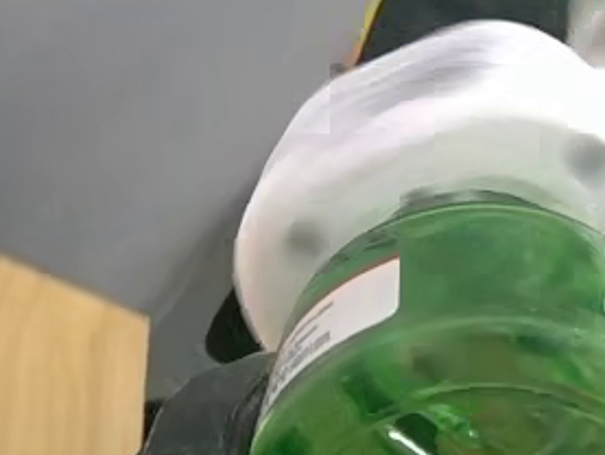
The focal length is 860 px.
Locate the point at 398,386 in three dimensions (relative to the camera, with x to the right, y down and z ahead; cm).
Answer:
(0.8, 1.3, 6.9)

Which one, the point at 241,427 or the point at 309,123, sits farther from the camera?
the point at 309,123

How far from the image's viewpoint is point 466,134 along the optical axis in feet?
0.327

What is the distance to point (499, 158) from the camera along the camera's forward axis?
98 mm

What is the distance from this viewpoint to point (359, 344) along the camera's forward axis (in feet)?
0.227

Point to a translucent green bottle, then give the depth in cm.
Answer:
(488, 418), 6.9 cm

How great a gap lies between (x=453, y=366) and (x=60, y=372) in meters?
0.479

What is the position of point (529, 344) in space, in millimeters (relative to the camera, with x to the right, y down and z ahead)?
(18, 9, 66)

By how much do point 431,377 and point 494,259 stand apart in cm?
1.5

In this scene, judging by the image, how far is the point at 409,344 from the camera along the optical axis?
6.8cm

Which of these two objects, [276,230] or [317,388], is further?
[276,230]

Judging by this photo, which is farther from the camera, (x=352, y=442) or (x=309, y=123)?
(x=309, y=123)

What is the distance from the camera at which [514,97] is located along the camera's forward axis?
10.2 centimetres

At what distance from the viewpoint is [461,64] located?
0.371 feet

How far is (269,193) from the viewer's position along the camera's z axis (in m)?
0.108

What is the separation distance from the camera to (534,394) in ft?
0.221

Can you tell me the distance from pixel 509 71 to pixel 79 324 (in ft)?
1.636
